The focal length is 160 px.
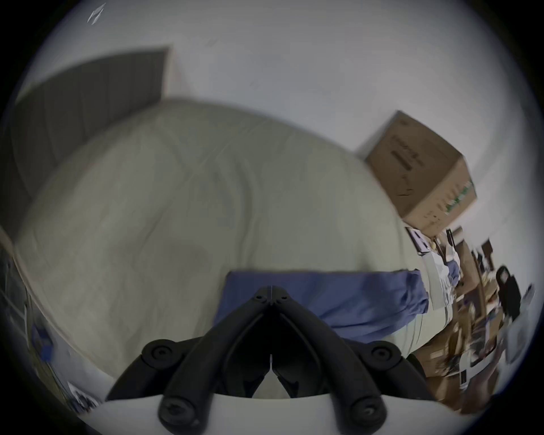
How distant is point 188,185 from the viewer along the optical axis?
295mm

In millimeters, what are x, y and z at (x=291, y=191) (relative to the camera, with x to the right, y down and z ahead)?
(49, -67, 402)

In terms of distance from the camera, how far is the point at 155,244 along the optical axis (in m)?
0.209

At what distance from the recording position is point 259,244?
282 mm

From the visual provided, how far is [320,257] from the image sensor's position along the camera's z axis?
0.315 metres

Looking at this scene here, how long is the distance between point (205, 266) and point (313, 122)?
104.6 centimetres

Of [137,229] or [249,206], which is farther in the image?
[249,206]

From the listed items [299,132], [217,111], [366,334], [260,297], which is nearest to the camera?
[260,297]

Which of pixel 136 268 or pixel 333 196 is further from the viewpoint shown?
pixel 333 196

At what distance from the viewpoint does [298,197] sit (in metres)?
0.398

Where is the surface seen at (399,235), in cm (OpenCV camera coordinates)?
(53.5, 7.2, 53.9)

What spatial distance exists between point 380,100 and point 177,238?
1.263 m

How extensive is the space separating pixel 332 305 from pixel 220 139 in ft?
1.678

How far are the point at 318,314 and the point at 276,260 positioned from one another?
0.120m

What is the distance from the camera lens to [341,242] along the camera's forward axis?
1.200ft

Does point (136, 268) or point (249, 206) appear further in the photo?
point (249, 206)

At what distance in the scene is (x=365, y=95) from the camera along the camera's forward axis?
2.315 feet

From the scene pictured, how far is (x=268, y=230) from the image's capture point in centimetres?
30.6

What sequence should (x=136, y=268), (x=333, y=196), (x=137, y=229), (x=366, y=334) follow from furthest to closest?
1. (x=333, y=196)
2. (x=366, y=334)
3. (x=137, y=229)
4. (x=136, y=268)

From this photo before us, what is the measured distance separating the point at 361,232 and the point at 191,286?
0.445m

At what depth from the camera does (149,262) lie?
0.621ft

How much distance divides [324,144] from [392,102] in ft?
2.201

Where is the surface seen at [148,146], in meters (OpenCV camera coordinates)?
(-0.325, -0.190, 0.314)
